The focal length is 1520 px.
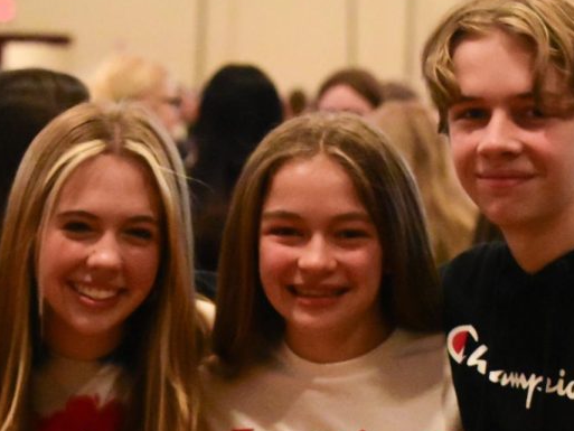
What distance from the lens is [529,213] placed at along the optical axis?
5.71 ft

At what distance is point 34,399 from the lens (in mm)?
2066

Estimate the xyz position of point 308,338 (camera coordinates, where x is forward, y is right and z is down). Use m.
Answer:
(2.04, 0.03, 0.17)

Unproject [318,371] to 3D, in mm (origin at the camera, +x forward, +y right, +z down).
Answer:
(2024, 42, 208)

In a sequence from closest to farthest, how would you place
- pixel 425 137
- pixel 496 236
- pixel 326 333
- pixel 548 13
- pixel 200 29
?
pixel 548 13 < pixel 326 333 < pixel 496 236 < pixel 425 137 < pixel 200 29

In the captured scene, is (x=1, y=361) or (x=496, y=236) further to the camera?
(x=496, y=236)

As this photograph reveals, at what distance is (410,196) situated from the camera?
206 centimetres

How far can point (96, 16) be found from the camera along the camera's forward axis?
1493cm

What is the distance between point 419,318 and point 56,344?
1.66 ft

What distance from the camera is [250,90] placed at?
13.2 feet

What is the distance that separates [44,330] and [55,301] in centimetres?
11

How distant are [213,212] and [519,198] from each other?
183 cm

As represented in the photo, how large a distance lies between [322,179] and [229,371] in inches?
12.0

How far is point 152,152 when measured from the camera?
6.87ft

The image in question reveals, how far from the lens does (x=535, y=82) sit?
1703 mm

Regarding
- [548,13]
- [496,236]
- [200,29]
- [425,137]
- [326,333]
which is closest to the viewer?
[548,13]

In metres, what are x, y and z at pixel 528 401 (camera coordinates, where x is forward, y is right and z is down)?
(1.75, 0.28, 0.21)

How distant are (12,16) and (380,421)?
535 inches

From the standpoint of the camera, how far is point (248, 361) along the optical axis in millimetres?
2077

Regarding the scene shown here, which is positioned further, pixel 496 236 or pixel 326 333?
pixel 496 236

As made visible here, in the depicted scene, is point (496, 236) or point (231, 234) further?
point (496, 236)

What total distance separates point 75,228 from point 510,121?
64cm

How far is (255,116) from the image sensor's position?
4008mm
